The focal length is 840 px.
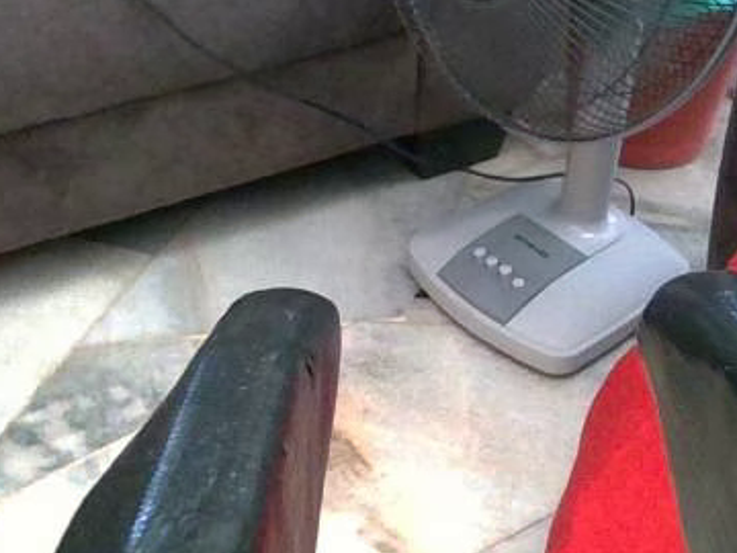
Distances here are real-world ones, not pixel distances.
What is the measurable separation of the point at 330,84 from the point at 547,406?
0.38 metres

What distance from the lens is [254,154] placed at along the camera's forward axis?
846 mm

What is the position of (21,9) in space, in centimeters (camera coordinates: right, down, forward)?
(-25.7, -19.9, 63.8)

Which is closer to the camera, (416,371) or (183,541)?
(183,541)

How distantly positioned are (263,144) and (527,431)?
1.254ft

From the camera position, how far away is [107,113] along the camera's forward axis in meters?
0.75

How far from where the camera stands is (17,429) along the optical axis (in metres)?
0.74

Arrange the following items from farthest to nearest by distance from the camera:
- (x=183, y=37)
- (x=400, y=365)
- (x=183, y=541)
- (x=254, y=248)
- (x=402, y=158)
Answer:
1. (x=402, y=158)
2. (x=254, y=248)
3. (x=400, y=365)
4. (x=183, y=37)
5. (x=183, y=541)

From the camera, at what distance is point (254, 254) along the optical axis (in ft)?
2.98

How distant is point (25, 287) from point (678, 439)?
87.4cm

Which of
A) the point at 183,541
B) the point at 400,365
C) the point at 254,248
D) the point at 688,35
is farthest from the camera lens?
the point at 254,248

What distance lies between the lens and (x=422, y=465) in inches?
27.62

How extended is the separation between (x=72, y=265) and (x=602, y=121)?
0.57 meters

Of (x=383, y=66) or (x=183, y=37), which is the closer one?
(x=183, y=37)

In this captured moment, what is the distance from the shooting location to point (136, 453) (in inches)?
2.67

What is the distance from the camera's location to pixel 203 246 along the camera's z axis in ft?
3.02

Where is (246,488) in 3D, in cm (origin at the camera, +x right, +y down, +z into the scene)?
(-0.9, 1.6, 6.3)

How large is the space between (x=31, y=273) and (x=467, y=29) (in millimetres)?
542

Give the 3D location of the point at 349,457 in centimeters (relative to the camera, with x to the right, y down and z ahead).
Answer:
(-1.6, 15.4, 71.1)

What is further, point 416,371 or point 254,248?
point 254,248

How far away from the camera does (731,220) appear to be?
21.88 inches

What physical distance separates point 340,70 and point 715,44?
0.40m

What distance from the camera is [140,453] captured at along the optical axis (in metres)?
0.07
